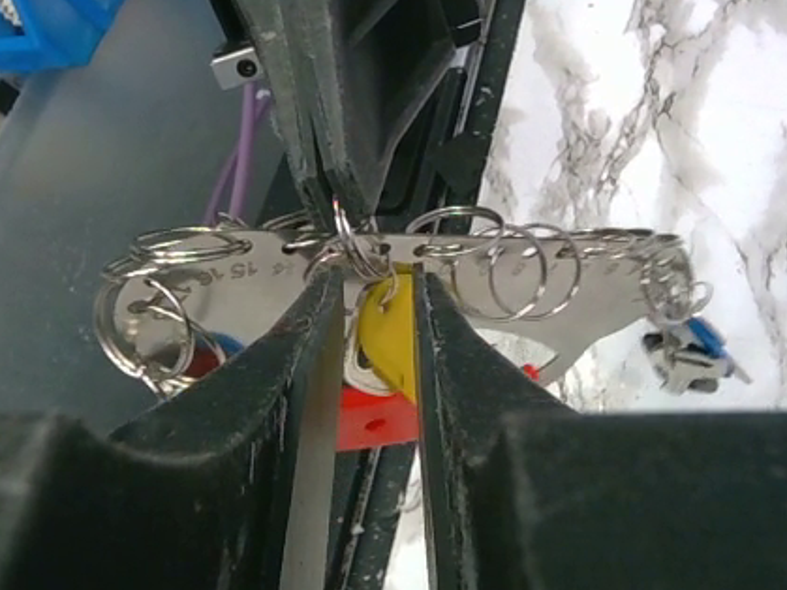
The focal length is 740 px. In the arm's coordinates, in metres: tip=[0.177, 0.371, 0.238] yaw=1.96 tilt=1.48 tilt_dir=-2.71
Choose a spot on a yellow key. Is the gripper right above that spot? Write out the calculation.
Yellow key: at (389, 322)
Where the gripper would land: (378, 287)
Gap right in the image ≈ 0.004 m
Gap up in the image ≈ -0.009 m
Image right, in the arm's axes = (cos(yaw), sin(yaw)) = (cos(1.96), sin(1.96)) = (-0.379, 0.925)
Image up, in the arm's axes = (-sin(yaw), cos(yaw)) = (-0.925, -0.379)
Move = gap right · image right + gap up · image up = 0.004 · (-0.379, 0.925) + (-0.009) · (-0.925, -0.379) = (0.007, 0.007) m
Target = tip + move = (0.177, 0.371) + (0.007, 0.007) = (0.184, 0.378) m
Distance to move = √(0.007² + 0.007²) = 0.010 m
Lined up (within 0.02 m)? 0.010 < 0.02, so yes
